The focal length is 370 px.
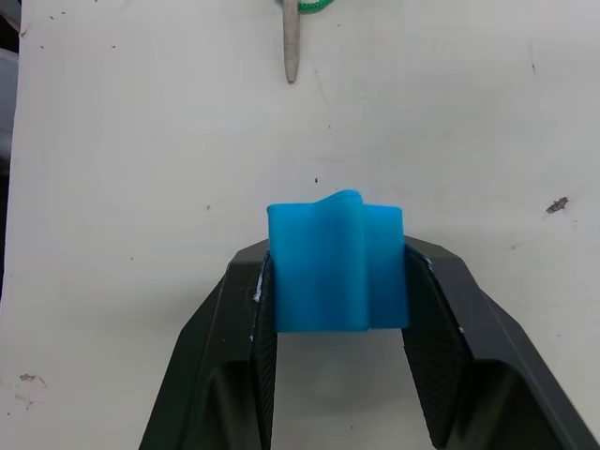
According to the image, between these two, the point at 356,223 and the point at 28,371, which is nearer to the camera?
the point at 356,223

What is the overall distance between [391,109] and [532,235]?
55mm

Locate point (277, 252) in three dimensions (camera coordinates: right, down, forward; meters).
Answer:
(-0.005, 0.007, 0.084)

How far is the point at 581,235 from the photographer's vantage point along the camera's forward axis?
4.01 inches

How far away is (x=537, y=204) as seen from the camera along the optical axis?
104 millimetres

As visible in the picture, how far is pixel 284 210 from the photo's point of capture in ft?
0.283

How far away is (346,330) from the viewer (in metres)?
0.077

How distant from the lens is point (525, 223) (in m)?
0.104

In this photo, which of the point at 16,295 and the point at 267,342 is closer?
the point at 267,342

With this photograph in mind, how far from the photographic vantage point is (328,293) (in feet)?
0.261

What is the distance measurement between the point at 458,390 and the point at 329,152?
7.4 centimetres

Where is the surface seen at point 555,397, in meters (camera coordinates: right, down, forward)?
(0.040, 0.027, 0.056)

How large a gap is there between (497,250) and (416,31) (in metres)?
0.073

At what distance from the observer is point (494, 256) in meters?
0.102

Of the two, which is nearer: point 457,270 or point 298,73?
point 457,270

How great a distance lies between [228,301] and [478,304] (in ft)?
0.147

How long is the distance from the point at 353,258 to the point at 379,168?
0.042 metres

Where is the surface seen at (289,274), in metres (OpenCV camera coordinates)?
(-0.002, 0.012, 0.082)

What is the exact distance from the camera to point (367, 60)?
116 mm

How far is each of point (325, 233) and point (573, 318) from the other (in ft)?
0.241

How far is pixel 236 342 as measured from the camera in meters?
0.061
